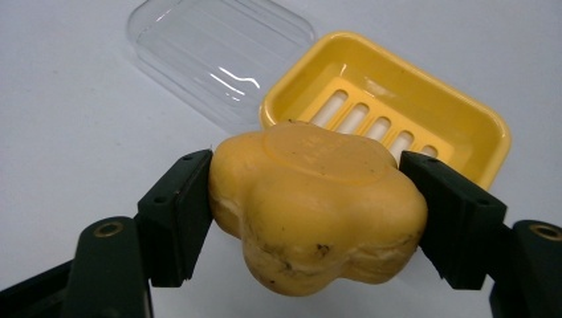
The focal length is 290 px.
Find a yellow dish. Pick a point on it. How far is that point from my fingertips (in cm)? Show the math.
Where the fingertips would meet: at (303, 181), depth: about 11.2 cm
Yellow dish: at (351, 89), depth: about 20.3 cm
Forward = object depth - fingertip depth = 20.3 - 11.2 = 9.1 cm
Right of the fingertips: about 4.2 cm
Down from the fingertips: about -5.8 cm
Distance = sqrt(forward^2 + right^2 + down^2) = sqrt(9.1^2 + 4.2^2 + (-5.8)^2) = 11.6 cm
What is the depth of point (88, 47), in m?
0.230
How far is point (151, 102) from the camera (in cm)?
21.1
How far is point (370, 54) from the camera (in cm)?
18.6
